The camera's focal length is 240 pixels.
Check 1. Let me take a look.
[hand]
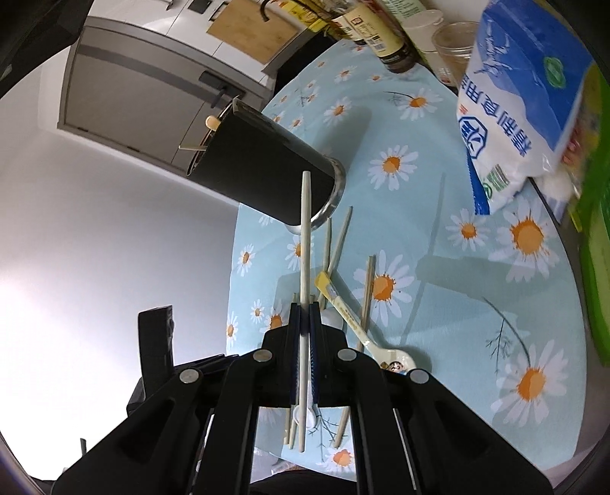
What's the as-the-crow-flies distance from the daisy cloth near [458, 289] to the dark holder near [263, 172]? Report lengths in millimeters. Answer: About 208 mm
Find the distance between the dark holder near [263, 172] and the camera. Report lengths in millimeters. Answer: About 228 mm
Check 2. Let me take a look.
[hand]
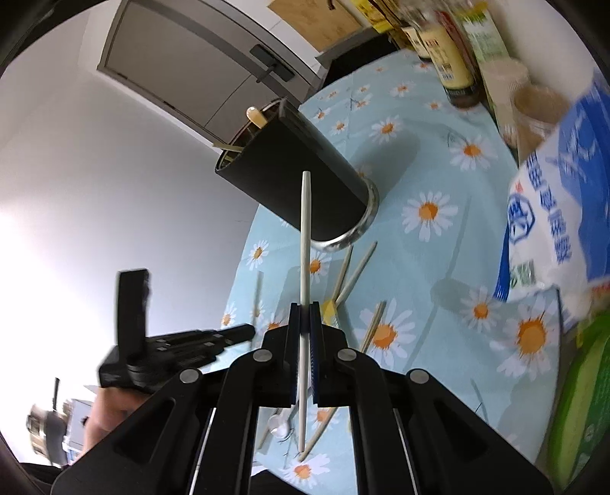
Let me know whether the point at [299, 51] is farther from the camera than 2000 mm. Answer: No
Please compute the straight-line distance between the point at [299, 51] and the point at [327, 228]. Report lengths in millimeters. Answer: About 1120 mm
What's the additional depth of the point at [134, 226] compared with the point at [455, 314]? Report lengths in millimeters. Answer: About 959 mm
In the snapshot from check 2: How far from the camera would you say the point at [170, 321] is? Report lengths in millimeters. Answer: About 1203 mm
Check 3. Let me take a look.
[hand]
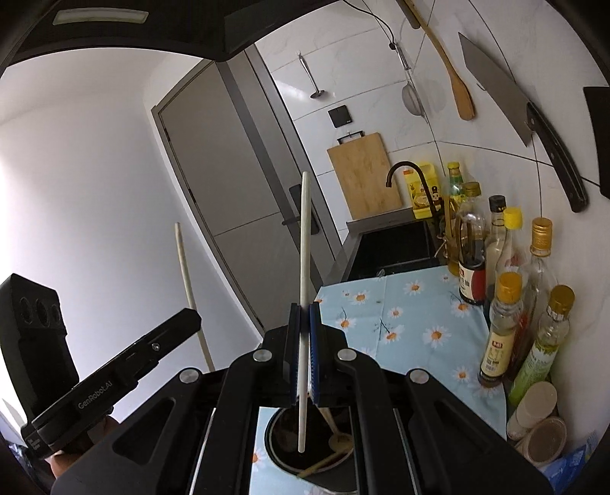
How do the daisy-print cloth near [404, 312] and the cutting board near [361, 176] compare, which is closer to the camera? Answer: The daisy-print cloth
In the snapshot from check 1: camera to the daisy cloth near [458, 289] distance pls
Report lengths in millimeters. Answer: About 147 mm
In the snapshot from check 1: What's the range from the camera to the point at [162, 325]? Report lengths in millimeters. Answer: About 164 mm
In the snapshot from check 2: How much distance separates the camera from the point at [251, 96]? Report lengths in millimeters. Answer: About 1151 mm
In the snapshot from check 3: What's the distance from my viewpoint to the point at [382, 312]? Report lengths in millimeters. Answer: About 540 mm
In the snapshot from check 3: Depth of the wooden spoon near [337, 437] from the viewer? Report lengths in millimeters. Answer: About 241 mm
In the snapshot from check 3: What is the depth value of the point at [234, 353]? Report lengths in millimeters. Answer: About 1652 mm
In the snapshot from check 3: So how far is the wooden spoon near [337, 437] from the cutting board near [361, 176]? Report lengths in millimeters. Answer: About 997 mm
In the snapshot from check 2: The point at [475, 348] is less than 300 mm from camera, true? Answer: Yes
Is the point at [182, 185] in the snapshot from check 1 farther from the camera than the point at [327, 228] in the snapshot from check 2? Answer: Yes
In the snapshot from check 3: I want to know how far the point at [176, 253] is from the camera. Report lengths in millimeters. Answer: About 1404 mm
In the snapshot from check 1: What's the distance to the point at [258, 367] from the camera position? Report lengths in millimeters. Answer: About 72 mm
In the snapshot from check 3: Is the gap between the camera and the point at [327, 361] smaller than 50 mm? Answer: No
